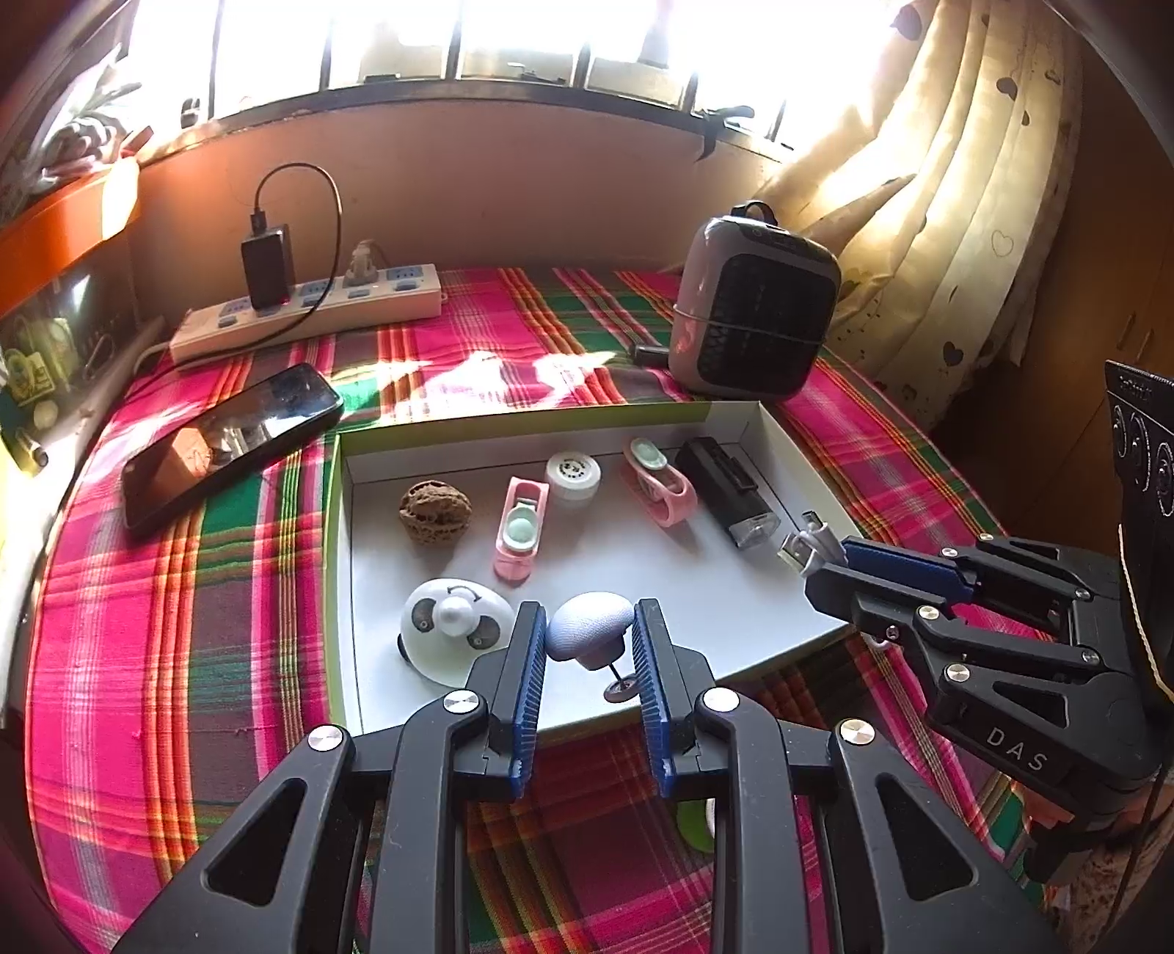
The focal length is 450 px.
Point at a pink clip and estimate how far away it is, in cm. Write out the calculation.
Position in the image: (658, 485)
Edge pixels: (630, 443), (684, 519)
Size in pixels = sqrt((684 - 630)**2 + (519 - 443)**2) = 93 px
Real size ~ 4.7 cm
Depth = focal length * real size / size in pixels = 450 * 4.7 / 93 = 22.7 cm
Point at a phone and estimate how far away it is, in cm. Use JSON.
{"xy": [287, 409], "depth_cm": 22.8}
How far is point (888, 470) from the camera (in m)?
0.313
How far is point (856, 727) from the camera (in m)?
0.064
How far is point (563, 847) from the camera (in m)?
0.123
